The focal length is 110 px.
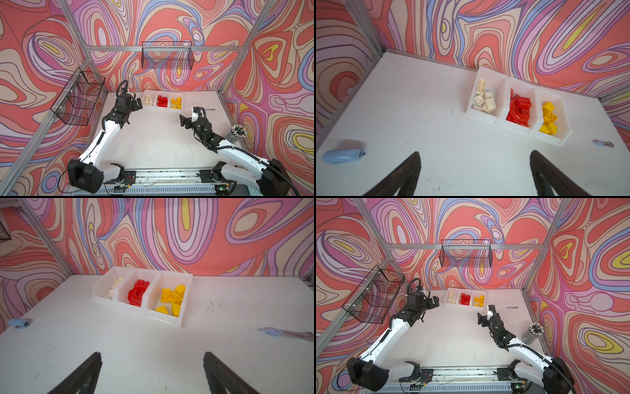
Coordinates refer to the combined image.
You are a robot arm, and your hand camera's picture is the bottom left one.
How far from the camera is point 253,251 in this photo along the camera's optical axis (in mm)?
421

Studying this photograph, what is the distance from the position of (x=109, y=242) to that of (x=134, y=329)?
1.443 feet

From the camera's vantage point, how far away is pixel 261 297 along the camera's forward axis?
14.75 inches

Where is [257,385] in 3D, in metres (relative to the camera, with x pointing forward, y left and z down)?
(0.227, -0.221, 0.172)

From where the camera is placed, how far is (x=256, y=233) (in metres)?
0.39

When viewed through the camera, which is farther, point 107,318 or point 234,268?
point 234,268

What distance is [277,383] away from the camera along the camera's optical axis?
224 mm

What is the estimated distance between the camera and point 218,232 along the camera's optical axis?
41.5 cm

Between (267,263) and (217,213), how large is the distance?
274 mm

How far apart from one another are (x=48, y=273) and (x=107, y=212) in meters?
0.50

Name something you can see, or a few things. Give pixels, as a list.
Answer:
- light-blue stapler [18, 323]

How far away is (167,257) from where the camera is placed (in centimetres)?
53.1

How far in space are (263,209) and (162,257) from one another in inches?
14.27

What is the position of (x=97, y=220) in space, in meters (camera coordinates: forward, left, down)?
(0.513, 0.253, -0.328)

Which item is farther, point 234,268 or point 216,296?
point 234,268

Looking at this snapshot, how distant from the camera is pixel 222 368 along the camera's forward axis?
73mm

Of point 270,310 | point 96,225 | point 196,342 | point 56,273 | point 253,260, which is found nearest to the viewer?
point 196,342

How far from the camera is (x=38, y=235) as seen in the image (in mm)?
594
